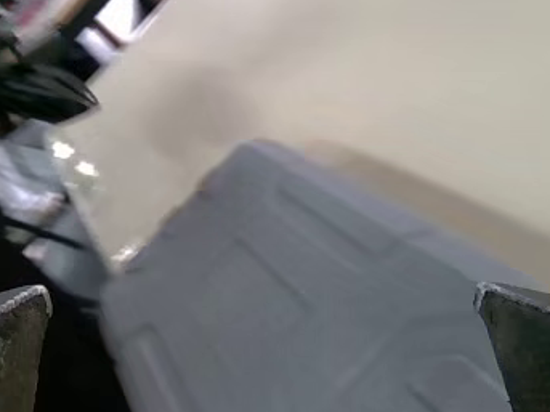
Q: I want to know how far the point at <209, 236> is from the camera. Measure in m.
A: 0.262 metres
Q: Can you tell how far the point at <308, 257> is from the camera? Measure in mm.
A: 205 millimetres
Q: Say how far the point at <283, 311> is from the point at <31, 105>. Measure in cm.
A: 23.2 centimetres
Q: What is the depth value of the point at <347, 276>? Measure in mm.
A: 189 millimetres
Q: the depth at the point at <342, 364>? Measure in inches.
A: 6.9 inches
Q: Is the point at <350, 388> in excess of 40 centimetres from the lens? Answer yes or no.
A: no
